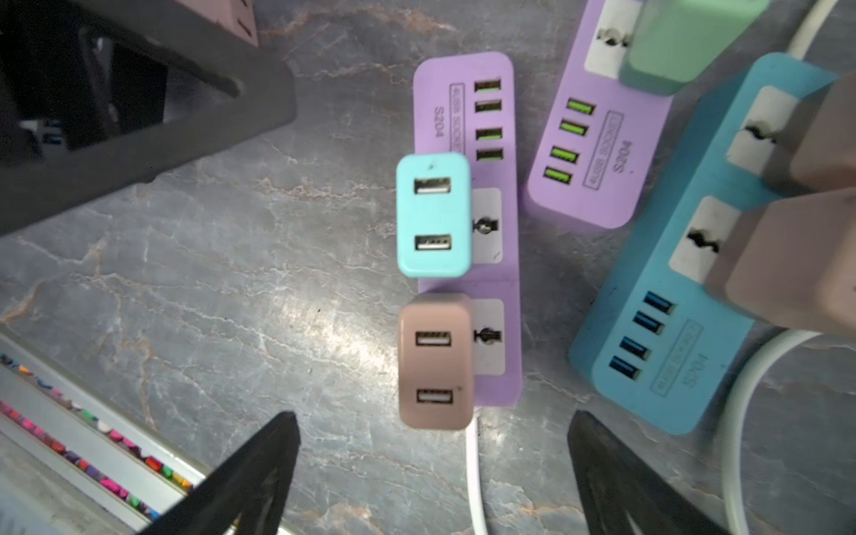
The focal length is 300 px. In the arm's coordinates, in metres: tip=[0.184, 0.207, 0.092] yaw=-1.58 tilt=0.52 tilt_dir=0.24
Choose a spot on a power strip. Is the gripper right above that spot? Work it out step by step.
Power strip: pixel (607, 119)
Spot straight below the gripper: (431, 418)
Offset right in the picture ≈ 0.076 m
Offset up in the picture ≈ 0.111 m
Picture right, in the arm's axes = (cos(yaw), sin(yaw)) = (cos(-1.58), sin(-1.58)) = (-0.009, -1.000)
Picture up, in the arm's axes = (-sin(yaw), cos(yaw)) = (1.000, -0.009)
Move = offset right × picture right + offset up × picture up = 0.076 × (-0.009, -1.000) + 0.111 × (1.000, -0.009) = (0.110, -0.077) m
Target = tip + move = (0.184, 0.207) + (0.110, -0.077) = (0.294, 0.130) m
Length of the move = √(0.110² + (-0.077)²) = 0.134 m
Lined up (within 0.02 m)? 0.134 ≥ 0.02, so no
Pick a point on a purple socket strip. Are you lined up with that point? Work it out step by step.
Purple socket strip: pixel (459, 84)
Spot straight below the gripper: (431, 418)
Offset right in the picture ≈ 0.009 m
Offset up in the picture ≈ 0.131 m
Picture right, in the arm's axes = (cos(yaw), sin(yaw)) = (cos(-1.58), sin(-1.58)) = (-0.009, -1.000)
Picture up, in the arm's axes = (-sin(yaw), cos(yaw)) = (1.000, -0.009)
Move = offset right × picture right + offset up × picture up = 0.009 × (-0.009, -1.000) + 0.131 × (1.000, -0.009) = (0.131, -0.010) m
Target = tip + move = (0.184, 0.207) + (0.131, -0.010) = (0.315, 0.197) m
Length of the move = √(0.131² + (-0.010)²) = 0.131 m
Lined up (within 0.02 m)? 0.131 ≥ 0.02, so no
